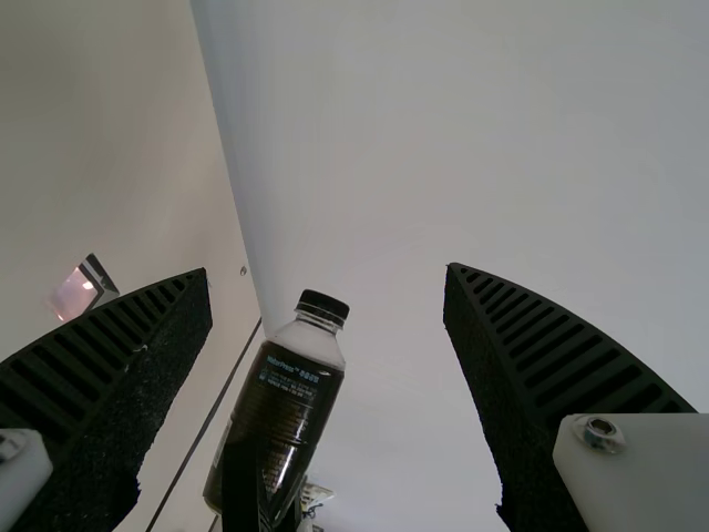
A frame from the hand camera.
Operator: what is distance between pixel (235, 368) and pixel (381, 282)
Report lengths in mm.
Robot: Just about 289 mm.
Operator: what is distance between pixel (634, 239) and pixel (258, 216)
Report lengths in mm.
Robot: Just about 474 mm.
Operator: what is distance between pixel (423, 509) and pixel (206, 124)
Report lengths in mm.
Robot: Just about 1130 mm.
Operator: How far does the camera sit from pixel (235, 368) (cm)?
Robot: About 71.7 cm.
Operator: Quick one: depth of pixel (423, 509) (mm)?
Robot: About 1155 mm.
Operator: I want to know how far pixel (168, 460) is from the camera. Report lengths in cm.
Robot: Around 57.7 cm.
